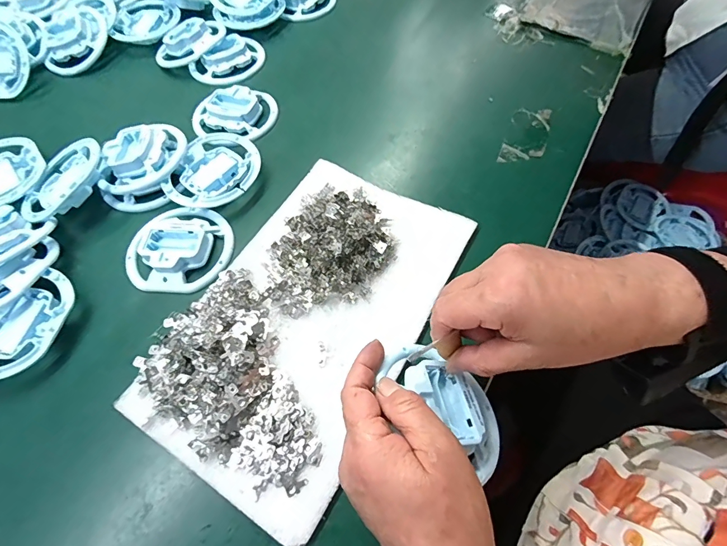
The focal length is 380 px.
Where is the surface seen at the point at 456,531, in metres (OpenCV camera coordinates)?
(0.046, 0.127, 0.187)

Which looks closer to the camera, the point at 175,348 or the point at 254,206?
the point at 175,348

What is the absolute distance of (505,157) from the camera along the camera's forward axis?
43.9 cm

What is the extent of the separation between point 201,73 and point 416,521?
584 millimetres

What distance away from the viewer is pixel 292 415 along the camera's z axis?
0.965 ft

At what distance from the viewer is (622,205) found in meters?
0.78

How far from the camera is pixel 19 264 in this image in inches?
13.88

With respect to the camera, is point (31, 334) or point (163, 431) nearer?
point (163, 431)

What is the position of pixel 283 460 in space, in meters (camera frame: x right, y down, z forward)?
(-0.058, 0.135, 0.276)

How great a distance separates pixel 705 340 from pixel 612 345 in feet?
0.18

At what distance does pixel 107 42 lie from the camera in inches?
22.03

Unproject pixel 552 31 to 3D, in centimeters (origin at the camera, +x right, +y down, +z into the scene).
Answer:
(27.1, -34.7, 54.8)

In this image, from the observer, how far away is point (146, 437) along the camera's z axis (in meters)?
0.30

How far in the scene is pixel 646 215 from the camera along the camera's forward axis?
0.77 meters

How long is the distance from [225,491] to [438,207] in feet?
1.02

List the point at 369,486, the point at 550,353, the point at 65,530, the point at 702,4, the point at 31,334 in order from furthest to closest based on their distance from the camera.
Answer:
the point at 702,4 > the point at 31,334 > the point at 65,530 > the point at 550,353 > the point at 369,486

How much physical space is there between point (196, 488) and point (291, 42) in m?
0.59

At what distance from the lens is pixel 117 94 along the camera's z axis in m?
0.53

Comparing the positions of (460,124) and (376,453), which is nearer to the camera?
(376,453)

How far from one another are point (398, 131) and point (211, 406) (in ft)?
1.19

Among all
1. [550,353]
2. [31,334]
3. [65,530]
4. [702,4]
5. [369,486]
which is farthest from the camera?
[702,4]

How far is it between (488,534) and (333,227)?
260 mm

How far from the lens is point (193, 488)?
0.28 metres
